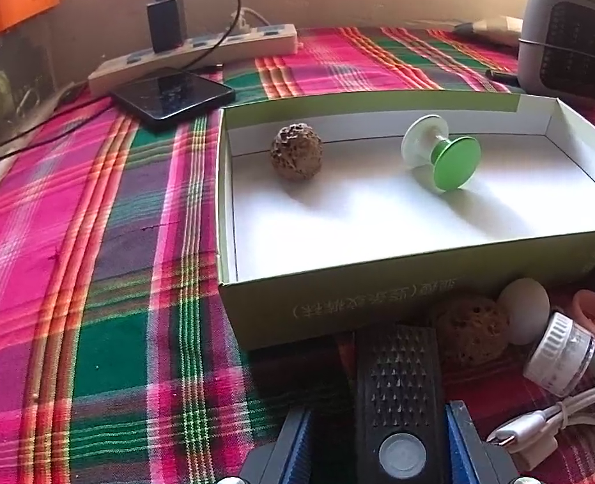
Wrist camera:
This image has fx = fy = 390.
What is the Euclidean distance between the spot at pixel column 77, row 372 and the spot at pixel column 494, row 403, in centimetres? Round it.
17 cm

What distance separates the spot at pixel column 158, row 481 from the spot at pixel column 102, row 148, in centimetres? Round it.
26 cm

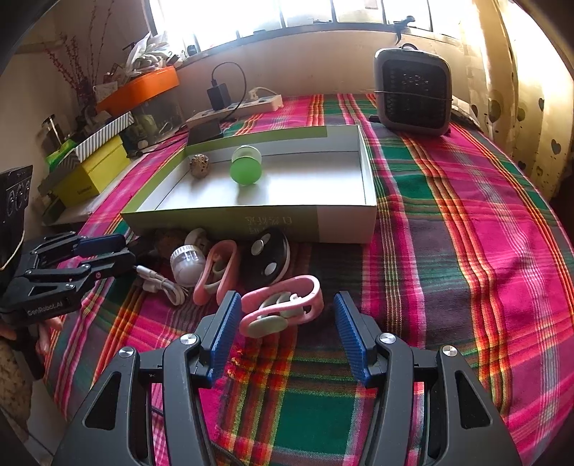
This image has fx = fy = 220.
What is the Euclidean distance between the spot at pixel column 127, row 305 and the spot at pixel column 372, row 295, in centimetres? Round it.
20 cm

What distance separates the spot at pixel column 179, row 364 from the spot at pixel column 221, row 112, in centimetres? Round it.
54 cm

